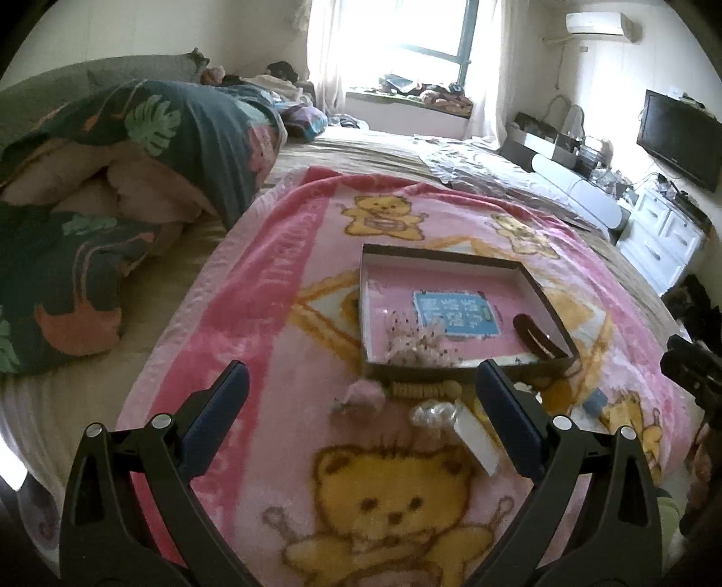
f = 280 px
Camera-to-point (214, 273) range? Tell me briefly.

Seen from the camera, point (214, 273) lies at a depth of 39 centimeters.

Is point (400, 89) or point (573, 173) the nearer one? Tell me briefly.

Comparing point (400, 89) and point (573, 173), the smaller distance from the camera belongs to point (573, 173).

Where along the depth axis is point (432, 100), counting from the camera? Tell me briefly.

The z-distance from the camera to point (432, 100) is 231 centimeters.

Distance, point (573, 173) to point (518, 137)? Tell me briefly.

A straight line from point (573, 173) to point (518, 137) would be 90 centimeters long.

